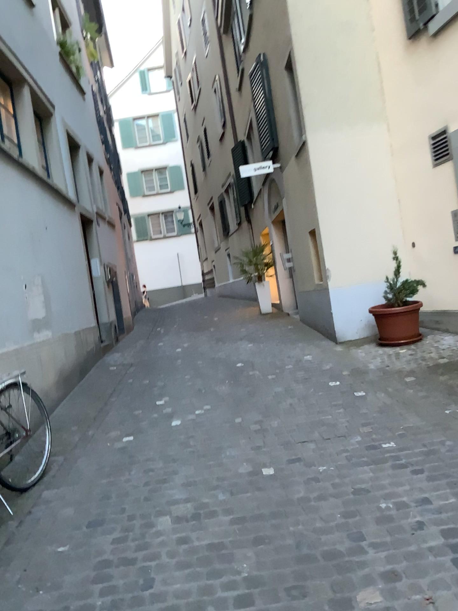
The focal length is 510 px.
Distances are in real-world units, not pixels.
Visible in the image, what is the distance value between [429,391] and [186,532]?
8.08 ft

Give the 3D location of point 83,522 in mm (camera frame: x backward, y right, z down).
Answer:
(-2758, -785, 1216)

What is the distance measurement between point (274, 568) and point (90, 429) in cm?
266

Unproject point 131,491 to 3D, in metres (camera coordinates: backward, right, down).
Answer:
(-3.06, -0.58, 1.16)

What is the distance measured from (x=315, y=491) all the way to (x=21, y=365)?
9.47ft

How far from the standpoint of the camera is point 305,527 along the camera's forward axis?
2.42 m

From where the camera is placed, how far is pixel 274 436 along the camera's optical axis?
365cm

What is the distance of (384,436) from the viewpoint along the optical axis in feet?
11.0

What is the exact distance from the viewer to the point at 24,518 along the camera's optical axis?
2.91 metres

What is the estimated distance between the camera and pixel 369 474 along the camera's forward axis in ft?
9.37

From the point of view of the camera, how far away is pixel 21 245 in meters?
4.59

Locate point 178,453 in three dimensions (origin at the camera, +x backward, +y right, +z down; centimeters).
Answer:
(-359, -35, 109)

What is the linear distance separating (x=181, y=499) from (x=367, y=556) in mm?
1133

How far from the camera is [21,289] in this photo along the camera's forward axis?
14.8 feet

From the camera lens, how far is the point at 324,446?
335 centimetres

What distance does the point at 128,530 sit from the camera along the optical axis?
8.59 ft
